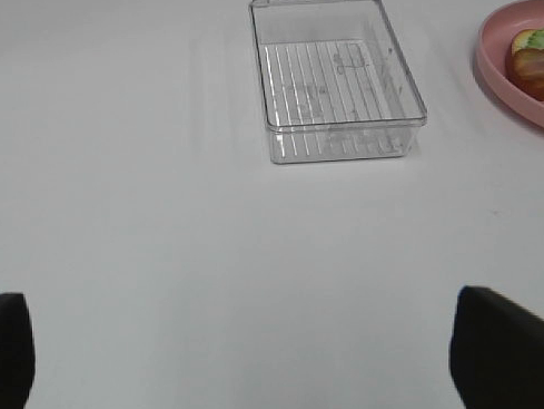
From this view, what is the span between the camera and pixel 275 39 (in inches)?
23.07

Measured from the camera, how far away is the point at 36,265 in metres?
0.407

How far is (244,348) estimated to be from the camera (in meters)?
0.375

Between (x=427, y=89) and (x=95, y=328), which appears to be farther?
(x=427, y=89)

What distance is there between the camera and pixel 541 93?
0.526 metres

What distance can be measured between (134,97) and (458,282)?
33.6 centimetres

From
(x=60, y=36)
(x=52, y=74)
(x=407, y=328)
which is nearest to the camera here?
(x=407, y=328)

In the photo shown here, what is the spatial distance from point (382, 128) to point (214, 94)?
0.172 m

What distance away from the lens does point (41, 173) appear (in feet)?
1.522

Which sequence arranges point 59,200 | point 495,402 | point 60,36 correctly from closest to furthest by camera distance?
point 495,402 → point 59,200 → point 60,36

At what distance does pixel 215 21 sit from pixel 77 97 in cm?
18.3

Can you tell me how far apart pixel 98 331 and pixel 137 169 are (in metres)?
0.150

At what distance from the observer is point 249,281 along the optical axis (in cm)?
40.8

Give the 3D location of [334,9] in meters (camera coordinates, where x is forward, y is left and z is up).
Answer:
(0.571, -0.065, 0.203)

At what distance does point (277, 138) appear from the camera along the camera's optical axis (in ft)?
1.544

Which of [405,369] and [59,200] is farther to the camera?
[59,200]

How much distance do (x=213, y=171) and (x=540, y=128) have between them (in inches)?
11.94

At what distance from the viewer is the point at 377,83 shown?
55.4 centimetres

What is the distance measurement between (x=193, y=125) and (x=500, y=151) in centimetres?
27.7

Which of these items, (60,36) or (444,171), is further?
(60,36)

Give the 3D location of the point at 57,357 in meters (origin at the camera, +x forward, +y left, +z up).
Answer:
(0.366, 0.143, -0.102)

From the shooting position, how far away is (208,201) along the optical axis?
1.487 ft

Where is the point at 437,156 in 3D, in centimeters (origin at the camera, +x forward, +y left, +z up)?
(49.5, -14.6, 4.3)
